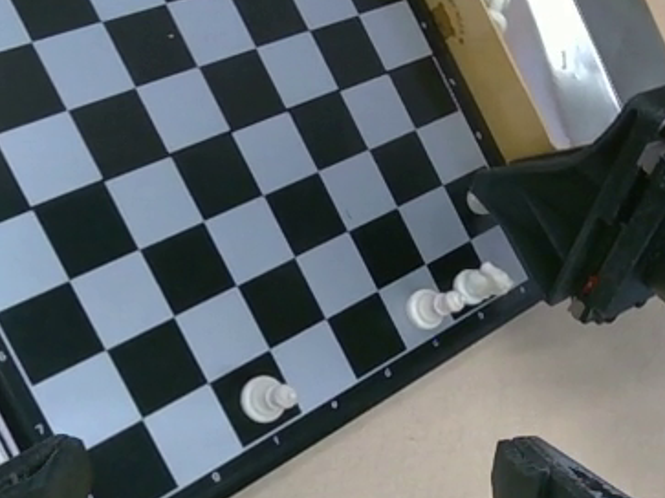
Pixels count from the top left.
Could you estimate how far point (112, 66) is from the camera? Point (112, 66) sits about 13.6 in away.
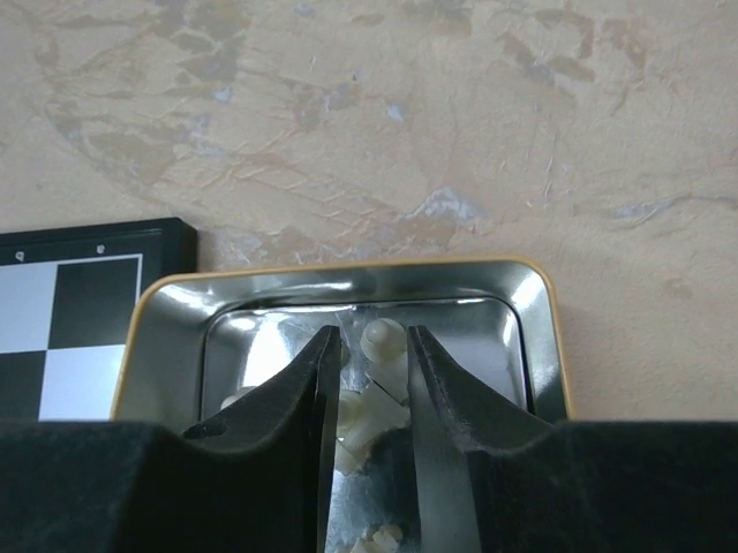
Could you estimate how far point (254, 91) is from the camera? Point (254, 91) sits about 8.5 in away.
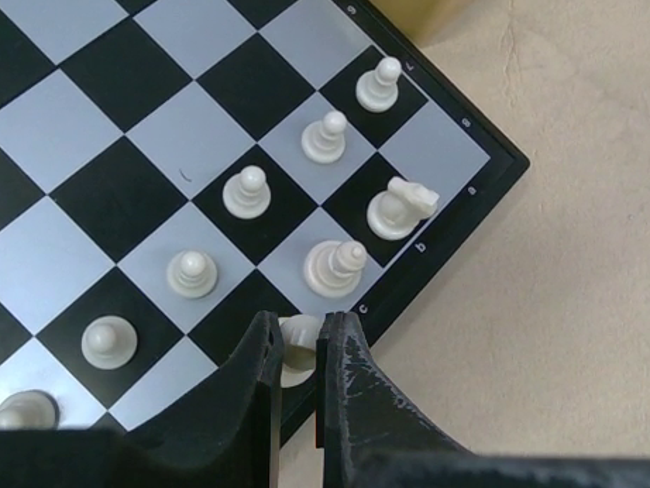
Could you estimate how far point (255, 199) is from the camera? Point (255, 199) sits about 7.8 in away.
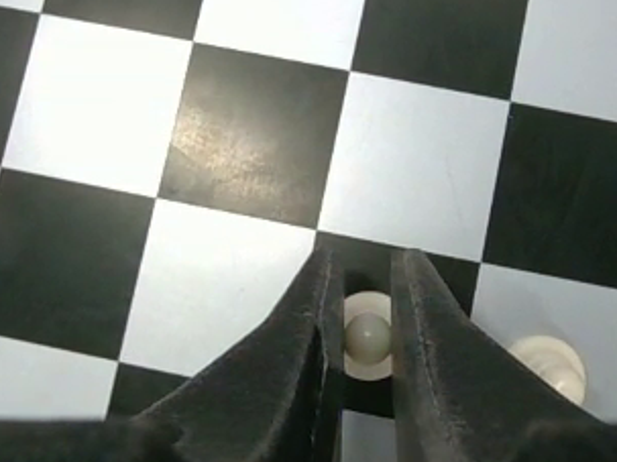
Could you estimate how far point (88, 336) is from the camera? Point (88, 336) sits about 6.8 in away.
